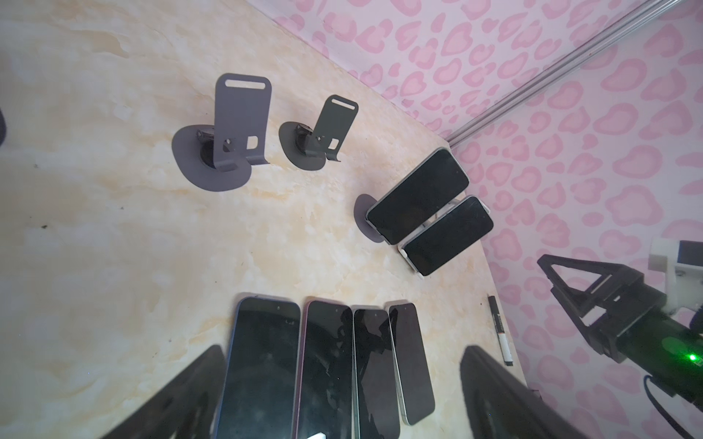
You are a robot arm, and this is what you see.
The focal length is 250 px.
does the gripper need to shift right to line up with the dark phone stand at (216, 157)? nope
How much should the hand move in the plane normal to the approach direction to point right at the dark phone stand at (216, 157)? left: 0.120 metres, up: 0.030 metres
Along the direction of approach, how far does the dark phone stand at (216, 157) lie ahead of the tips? 0.179 metres
